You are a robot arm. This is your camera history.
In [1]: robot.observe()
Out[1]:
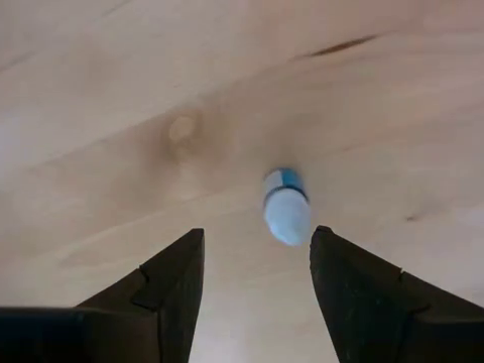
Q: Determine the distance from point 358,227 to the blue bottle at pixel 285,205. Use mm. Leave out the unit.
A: 55
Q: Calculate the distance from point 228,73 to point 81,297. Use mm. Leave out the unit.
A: 165
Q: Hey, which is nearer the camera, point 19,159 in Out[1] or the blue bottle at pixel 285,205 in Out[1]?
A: blue bottle at pixel 285,205 in Out[1]
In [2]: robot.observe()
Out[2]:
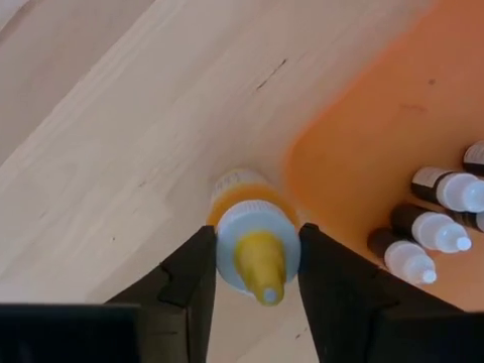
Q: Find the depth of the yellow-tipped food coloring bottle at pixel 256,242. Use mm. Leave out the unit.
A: 87
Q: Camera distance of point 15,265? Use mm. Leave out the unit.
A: 189
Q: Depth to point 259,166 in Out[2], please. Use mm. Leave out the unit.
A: 186
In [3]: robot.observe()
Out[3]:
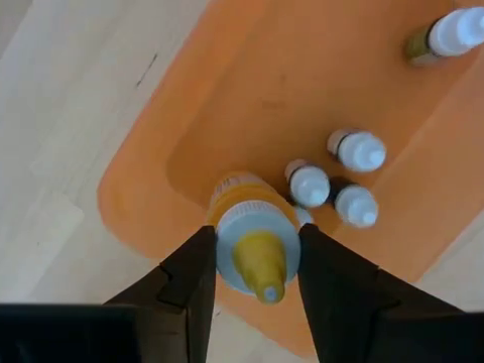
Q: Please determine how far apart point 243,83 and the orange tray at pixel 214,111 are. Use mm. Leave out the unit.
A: 22
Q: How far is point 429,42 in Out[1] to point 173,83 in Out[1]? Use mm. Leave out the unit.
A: 106
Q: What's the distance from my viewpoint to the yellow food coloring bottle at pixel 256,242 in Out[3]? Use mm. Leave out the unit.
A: 88
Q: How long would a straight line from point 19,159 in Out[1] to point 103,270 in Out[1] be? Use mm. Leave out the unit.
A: 78
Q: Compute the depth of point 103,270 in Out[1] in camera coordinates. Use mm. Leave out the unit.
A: 189
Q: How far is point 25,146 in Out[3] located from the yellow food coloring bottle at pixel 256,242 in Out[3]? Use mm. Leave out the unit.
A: 173
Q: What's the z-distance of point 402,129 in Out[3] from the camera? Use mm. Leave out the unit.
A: 187
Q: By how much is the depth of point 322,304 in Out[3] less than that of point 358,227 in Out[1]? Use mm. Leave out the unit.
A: 99
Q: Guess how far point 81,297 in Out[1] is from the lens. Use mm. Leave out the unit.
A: 199
